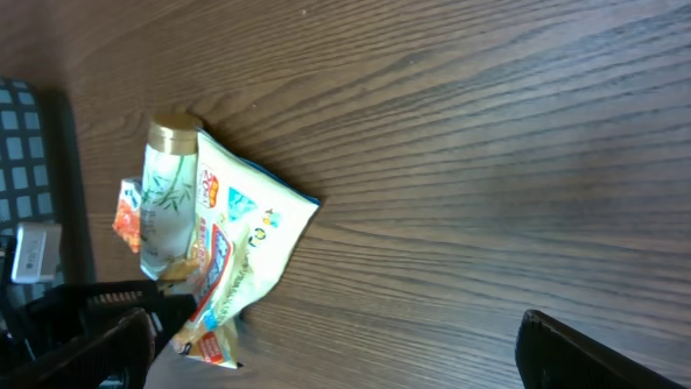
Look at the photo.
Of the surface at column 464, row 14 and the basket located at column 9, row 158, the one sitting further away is the basket located at column 9, row 158.
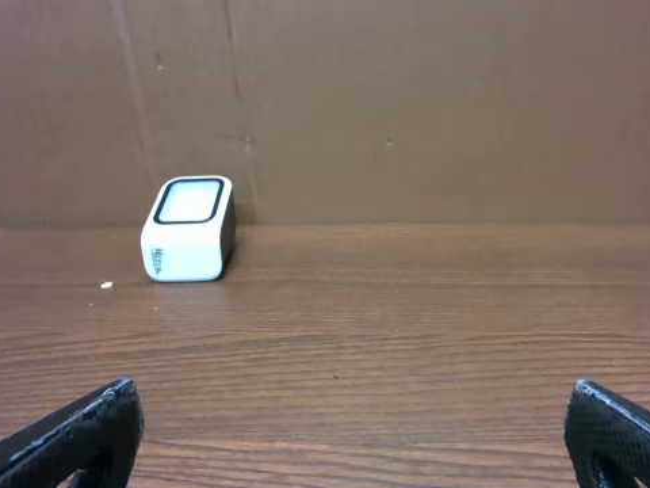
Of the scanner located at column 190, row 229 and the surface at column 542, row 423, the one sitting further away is the scanner located at column 190, row 229.
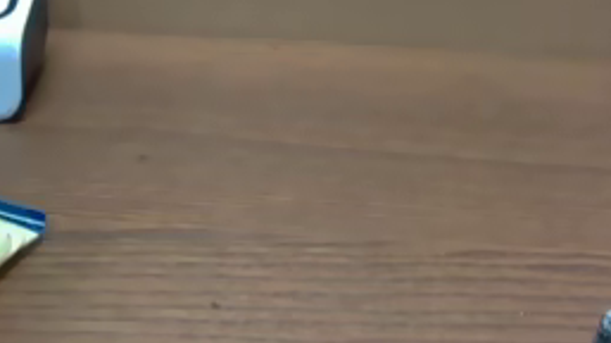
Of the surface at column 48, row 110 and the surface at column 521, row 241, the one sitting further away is the surface at column 48, row 110.
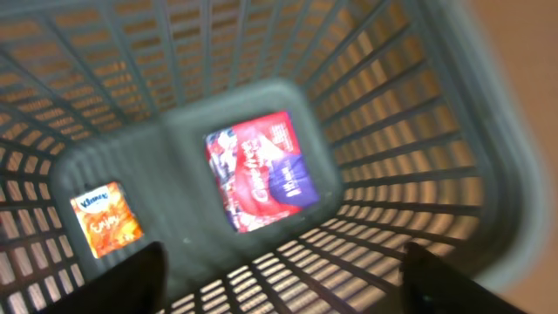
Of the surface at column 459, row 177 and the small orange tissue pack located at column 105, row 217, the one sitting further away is the small orange tissue pack located at column 105, row 217.
